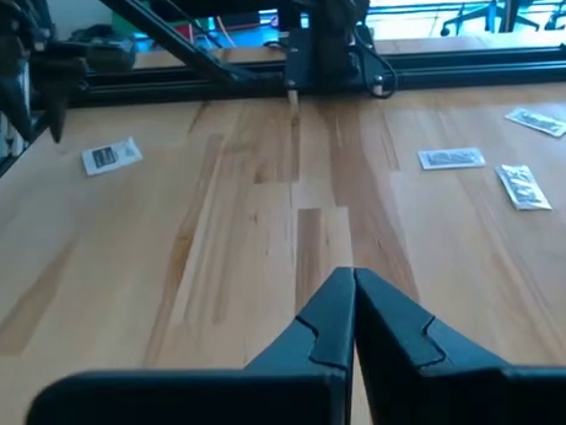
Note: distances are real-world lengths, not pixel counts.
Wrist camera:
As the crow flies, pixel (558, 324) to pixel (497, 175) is 163 mm.
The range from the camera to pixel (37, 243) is 361 mm.
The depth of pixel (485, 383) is 36 mm.
